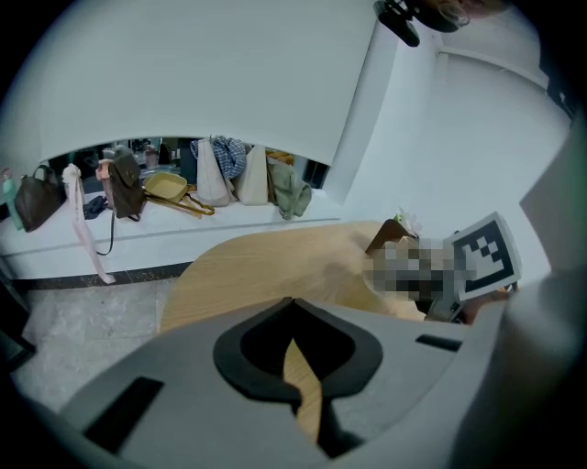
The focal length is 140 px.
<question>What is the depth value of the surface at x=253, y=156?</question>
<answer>About 18.8 in from the camera.</answer>
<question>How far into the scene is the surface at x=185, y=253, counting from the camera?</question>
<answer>20.9 in or so.</answer>
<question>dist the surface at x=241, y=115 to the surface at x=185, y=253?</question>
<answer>Just about 26.3 in.</answer>
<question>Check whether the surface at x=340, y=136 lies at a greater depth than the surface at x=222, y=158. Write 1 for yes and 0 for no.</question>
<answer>1</answer>
